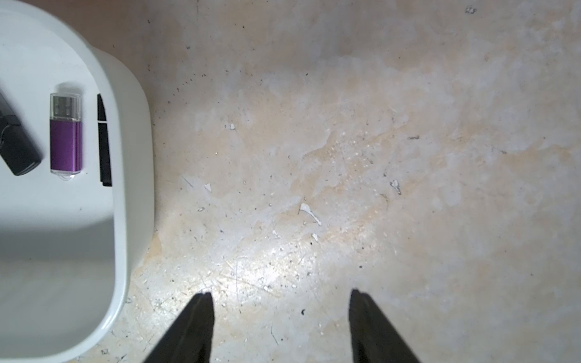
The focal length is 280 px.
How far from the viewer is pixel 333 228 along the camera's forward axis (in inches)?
8.37

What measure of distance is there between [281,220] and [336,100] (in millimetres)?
88

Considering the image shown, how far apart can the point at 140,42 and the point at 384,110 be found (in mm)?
169

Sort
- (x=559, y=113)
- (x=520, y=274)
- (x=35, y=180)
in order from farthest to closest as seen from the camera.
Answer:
(x=520, y=274), (x=559, y=113), (x=35, y=180)

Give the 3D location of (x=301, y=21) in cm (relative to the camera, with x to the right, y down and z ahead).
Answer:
(0.7, -9.8, 17.6)

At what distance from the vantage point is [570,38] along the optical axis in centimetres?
19.7

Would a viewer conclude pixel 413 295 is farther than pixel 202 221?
Yes

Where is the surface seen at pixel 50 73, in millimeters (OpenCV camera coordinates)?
(-158, -66, 167)

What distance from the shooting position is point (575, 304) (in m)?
0.247

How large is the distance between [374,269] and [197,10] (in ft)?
0.692

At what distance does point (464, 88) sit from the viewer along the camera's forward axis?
0.649 feet

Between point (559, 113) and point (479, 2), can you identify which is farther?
point (559, 113)

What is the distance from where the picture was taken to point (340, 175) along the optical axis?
0.204 m

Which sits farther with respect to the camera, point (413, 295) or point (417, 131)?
point (413, 295)

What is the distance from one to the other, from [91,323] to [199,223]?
0.078 metres

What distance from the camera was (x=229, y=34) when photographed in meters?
0.173

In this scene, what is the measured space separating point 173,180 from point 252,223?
0.063 meters

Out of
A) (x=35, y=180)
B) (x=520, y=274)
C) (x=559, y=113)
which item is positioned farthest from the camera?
(x=520, y=274)

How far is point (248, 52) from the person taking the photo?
0.582 feet

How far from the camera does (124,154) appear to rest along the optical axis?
12.5 centimetres

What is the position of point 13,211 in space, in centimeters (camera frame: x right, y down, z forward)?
(-19.4, 2.0, 18.5)

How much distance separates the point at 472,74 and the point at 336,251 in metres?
0.148

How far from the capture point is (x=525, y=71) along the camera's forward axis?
199 mm
